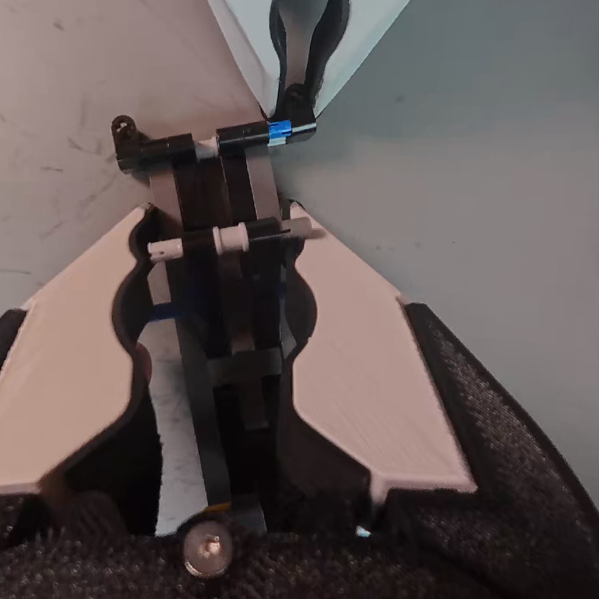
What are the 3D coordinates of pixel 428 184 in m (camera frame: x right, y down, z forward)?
(0.044, -0.042, 0.168)

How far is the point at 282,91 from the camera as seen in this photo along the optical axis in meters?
0.134

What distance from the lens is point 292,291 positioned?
110 mm

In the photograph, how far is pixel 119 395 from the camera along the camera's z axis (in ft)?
0.237

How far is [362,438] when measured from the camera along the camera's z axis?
0.073 metres

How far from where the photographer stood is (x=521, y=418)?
0.264ft

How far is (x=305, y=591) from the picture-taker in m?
0.052

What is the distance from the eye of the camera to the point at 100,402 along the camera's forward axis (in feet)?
0.232

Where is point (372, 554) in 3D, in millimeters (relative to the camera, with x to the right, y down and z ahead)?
(7, 29, 56)

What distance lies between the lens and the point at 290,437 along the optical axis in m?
0.078

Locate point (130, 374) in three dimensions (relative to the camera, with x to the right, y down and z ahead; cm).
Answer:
(-3.0, 1.3, 7.6)

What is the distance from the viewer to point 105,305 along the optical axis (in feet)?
0.291
